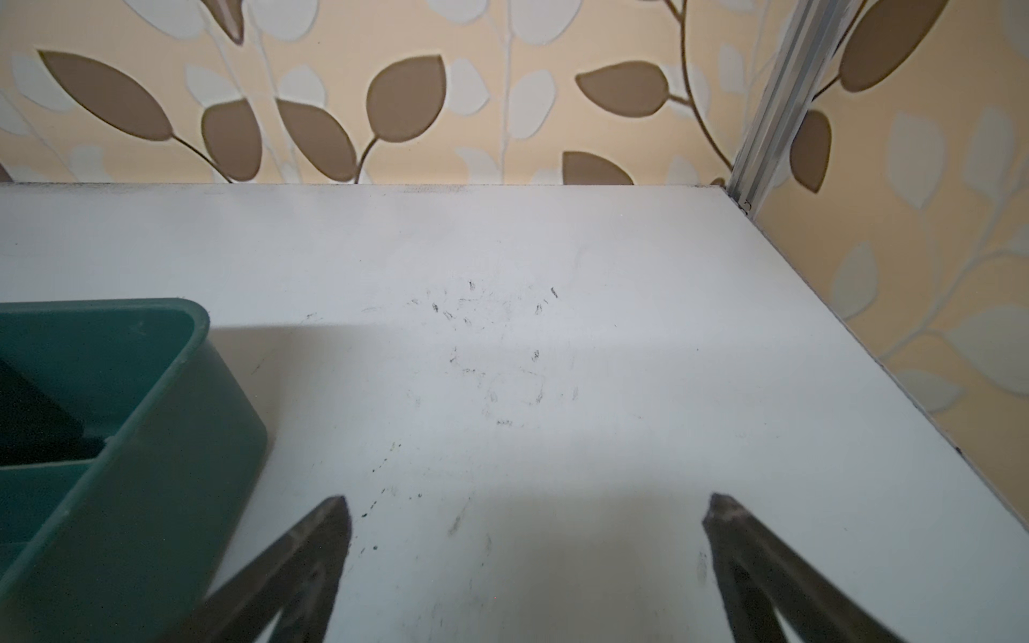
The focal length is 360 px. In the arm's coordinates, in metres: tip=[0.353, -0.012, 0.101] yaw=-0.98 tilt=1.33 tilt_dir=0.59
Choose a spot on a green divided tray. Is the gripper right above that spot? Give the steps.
Green divided tray: at (116, 525)
Where the gripper would land: (516, 612)
Error right in the image ≈ -0.131 m
Error up in the image ≈ 0.008 m
Image right, in the arm's axes = (cos(yaw), sin(yaw)) = (cos(-0.98), sin(-0.98)) = (0.557, -0.830)
Image up, in the arm's axes = (-sin(yaw), cos(yaw)) = (0.830, 0.557)
Move = error right * image right + error up * image up = -0.131 * (0.557, -0.830) + 0.008 * (0.830, 0.557) = (-0.066, 0.113) m
Goal = tip + move = (0.353, -0.012) + (-0.066, 0.113) = (0.287, 0.101) m
Length of the move = sqrt((-0.066)^2 + 0.113^2) = 0.131 m
Lined up (within 0.02 m)? 0.131 >= 0.02, so no
